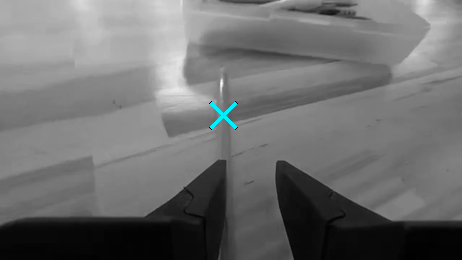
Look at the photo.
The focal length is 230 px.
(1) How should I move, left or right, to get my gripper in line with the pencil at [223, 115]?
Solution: left
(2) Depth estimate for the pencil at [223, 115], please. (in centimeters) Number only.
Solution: 14.9
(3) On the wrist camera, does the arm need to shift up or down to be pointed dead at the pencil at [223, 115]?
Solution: up
